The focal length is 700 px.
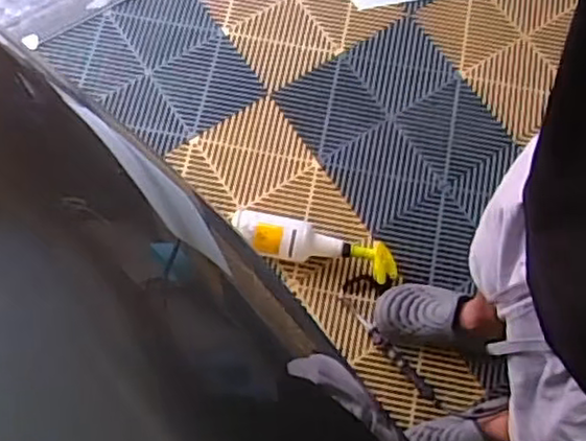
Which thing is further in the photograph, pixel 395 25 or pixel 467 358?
pixel 395 25

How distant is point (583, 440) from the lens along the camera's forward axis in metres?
0.632

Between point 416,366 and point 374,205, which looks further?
point 374,205

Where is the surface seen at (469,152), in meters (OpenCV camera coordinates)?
(0.389, -0.151, 1.520)

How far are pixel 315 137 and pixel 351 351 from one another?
1.545 ft

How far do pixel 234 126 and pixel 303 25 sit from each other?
0.313 metres

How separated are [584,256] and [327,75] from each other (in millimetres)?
1200

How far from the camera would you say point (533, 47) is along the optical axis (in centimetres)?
156.9

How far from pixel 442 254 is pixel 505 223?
75.4cm

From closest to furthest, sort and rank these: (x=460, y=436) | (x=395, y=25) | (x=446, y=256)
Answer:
(x=460, y=436) < (x=446, y=256) < (x=395, y=25)

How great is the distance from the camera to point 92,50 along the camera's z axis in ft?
5.096

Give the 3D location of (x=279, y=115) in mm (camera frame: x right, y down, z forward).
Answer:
(-30, -230, 1526)

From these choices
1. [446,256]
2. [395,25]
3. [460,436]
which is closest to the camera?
[460,436]

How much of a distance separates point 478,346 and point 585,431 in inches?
29.65

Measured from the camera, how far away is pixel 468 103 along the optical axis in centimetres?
155.8

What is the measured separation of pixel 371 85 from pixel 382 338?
58.0 centimetres

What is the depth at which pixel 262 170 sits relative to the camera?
4.855 feet

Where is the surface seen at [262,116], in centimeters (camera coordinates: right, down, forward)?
(-6.6, -22.7, 151.7)

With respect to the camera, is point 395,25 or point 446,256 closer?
point 446,256

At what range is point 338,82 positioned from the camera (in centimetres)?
157.3

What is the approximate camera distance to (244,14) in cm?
160.8

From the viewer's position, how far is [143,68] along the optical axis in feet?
5.118

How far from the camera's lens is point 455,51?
1589 millimetres
